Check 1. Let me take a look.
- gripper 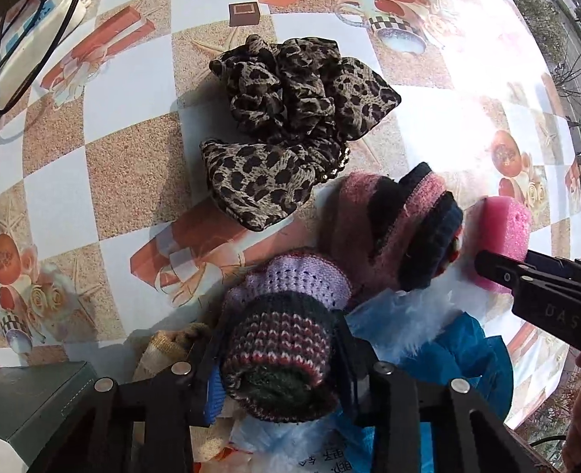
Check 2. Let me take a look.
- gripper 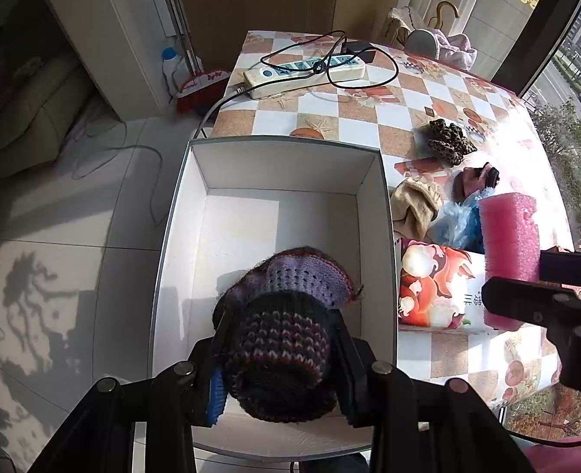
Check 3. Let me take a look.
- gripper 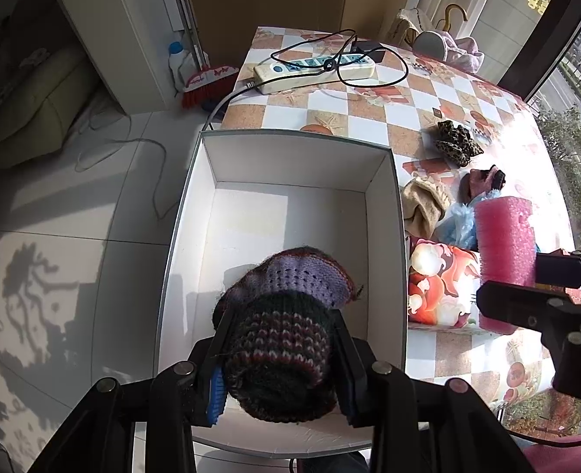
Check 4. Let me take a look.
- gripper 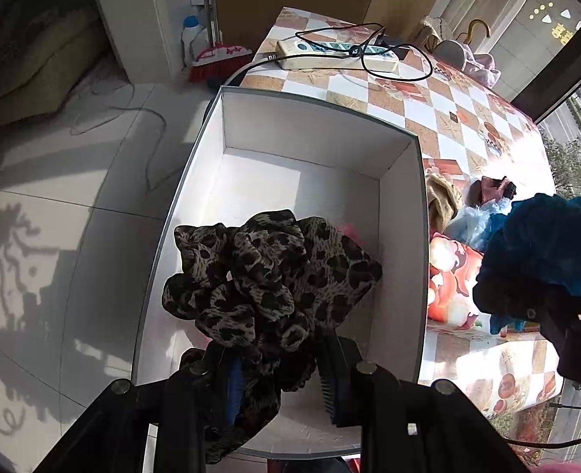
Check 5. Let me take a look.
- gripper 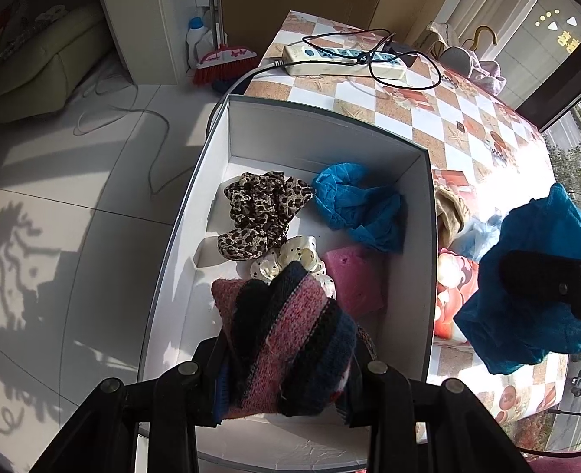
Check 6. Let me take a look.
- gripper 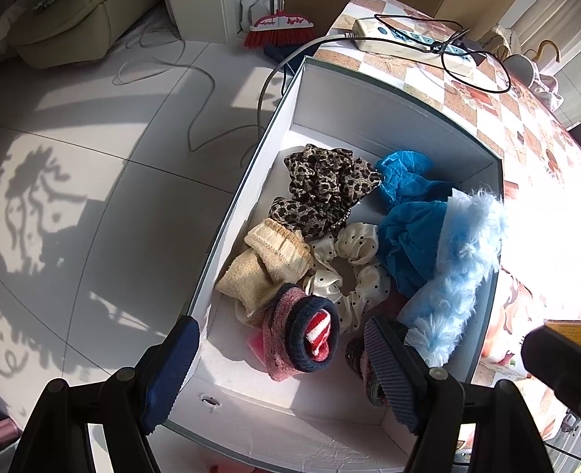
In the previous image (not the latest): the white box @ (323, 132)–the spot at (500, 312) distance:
22.0 centimetres
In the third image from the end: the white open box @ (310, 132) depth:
26.8 centimetres
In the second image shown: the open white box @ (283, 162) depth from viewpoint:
29.2 centimetres
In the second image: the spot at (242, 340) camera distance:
8.0 centimetres
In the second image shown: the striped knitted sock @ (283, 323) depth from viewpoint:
8.4 centimetres
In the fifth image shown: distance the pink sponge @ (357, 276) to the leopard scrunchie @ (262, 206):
11.5 centimetres
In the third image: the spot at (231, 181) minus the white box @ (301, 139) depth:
7.5 centimetres
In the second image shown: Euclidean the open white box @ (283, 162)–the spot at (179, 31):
90.1 centimetres
